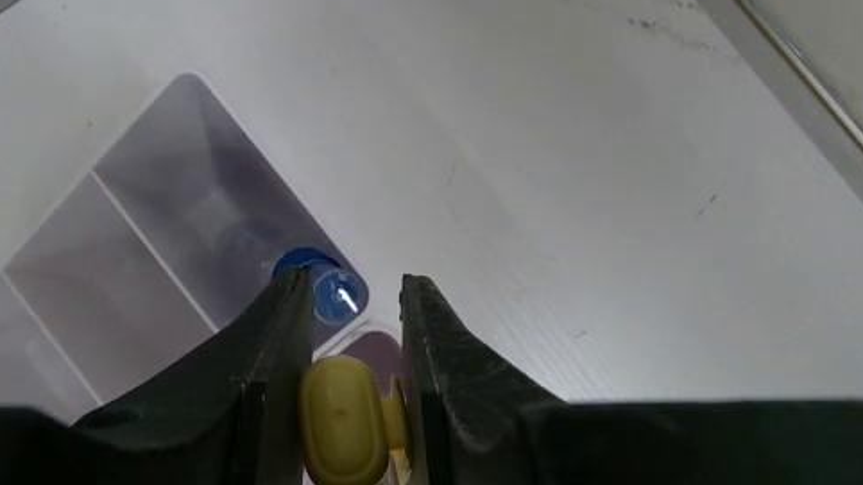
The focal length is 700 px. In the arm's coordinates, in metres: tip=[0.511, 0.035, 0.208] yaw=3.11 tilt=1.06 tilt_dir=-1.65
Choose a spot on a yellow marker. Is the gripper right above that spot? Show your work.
Yellow marker: pixel (341, 426)
Going straight down, the gripper lands at: (354, 299)
Gap right in the picture ≈ -0.004 m
Gap up in the picture ≈ -0.026 m
Picture right, in the arm's axes = (cos(yaw), sin(yaw)) = (cos(3.11), sin(3.11)) = (-1.000, 0.032)
Picture up, in the arm's axes = (-sin(yaw), cos(yaw)) = (-0.032, -1.000)
Move = gap right × picture right + gap up × picture up = -0.004 × (-1.000, 0.032) + (-0.026) × (-0.032, -1.000) = (0.005, 0.026) m
New position = tip + move = (0.511, 0.035) + (0.005, 0.026) = (0.516, 0.061) m
Length of the move = √(0.005² + 0.026²) = 0.026 m
Lined up (within 0.02 m)? 0.026 ≥ 0.02, so no
